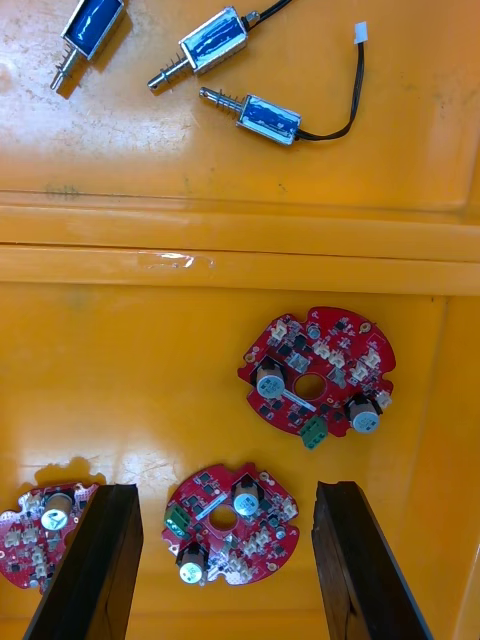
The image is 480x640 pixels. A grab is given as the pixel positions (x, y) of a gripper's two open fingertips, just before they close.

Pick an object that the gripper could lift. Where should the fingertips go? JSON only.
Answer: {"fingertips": [[262, 163], [282, 84]]}

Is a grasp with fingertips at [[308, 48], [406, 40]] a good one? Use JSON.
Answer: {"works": true}

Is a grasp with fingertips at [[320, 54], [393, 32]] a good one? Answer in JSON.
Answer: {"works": true}

